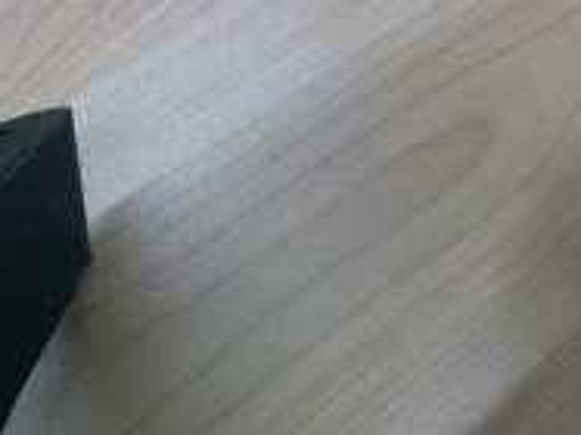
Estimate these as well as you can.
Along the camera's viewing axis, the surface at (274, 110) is 11.1 centimeters out.
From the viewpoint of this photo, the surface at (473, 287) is 10.2 centimeters away.
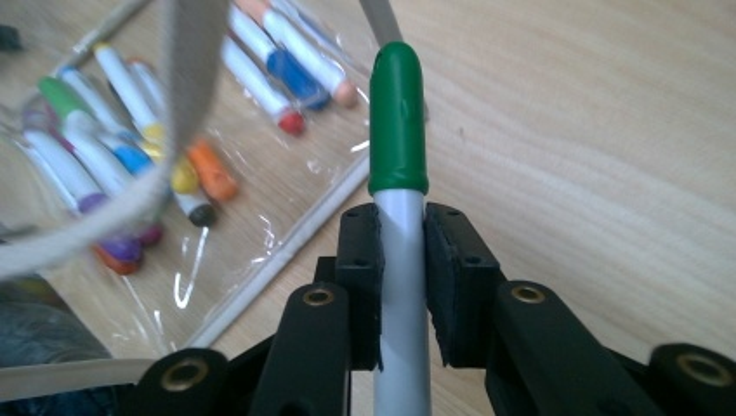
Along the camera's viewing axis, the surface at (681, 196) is 18.0 centimeters out.
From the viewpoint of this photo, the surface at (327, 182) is 21.9 centimeters away.
